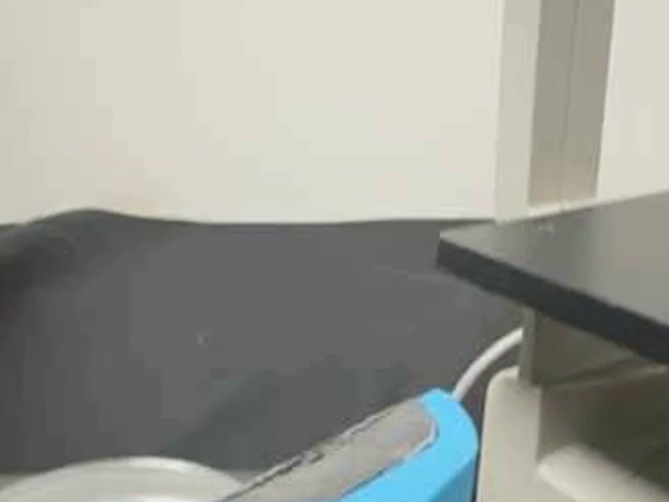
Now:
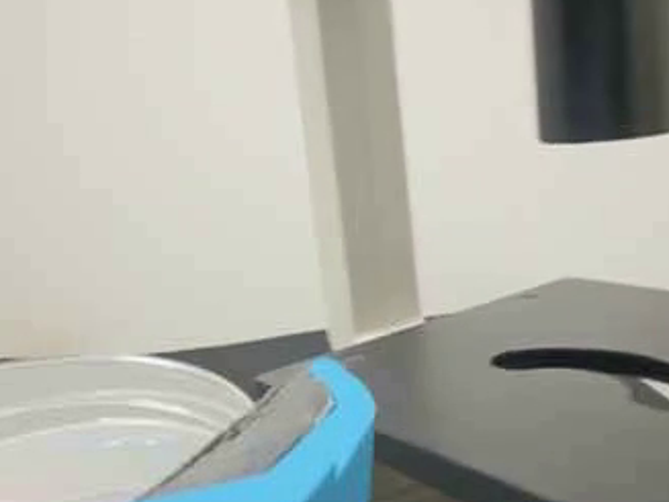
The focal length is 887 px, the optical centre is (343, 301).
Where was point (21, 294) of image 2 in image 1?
[120, 150]
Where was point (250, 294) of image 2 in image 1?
[350, 176]
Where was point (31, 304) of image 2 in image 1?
[129, 162]
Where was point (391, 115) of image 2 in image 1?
out of view
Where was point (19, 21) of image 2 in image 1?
out of view
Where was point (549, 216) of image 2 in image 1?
out of view
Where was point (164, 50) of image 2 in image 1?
out of view
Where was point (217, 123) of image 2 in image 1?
out of view
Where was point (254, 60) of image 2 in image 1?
out of view
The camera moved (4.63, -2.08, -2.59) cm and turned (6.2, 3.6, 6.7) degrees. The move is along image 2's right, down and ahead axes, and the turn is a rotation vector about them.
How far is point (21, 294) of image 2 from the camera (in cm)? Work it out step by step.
Same point in image 1: (120, 150)
Lens distortion: small
Without the rotation = (120, 150) rotated by (-6.2, -3.6, -6.7) degrees = (52, 276)
Disparity in x = 52 - 21 = 31 px
Pixels from centre = 52 - 343 = -291 px
Depth = (focal length * move right - pixels from centre * move ahead) / disparity = (887 * 4.63 - (-291) * (-2.59)) / 31 = (4106.81 - 753.69) / 31 = 3353.12 / 31 = 108.2 cm
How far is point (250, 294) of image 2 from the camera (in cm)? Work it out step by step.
Same point in image 1: (350, 176)
Lens distortion: small
Without the rotation = (350, 176) rotated by (-6.2, -3.6, -6.7) degrees = (286, 276)
Disparity in x = 286 - 250 = 36 px
Pixels from centre = 286 - 343 = -57 px
Depth = (focal length * move right - pixels from centre * move ahead) / disparity = (887 * 4.63 - (-57) * (-2.59)) / 36 = (4106.81 - 147.63) / 36 = 3959.18 / 36 = 110.0 cm
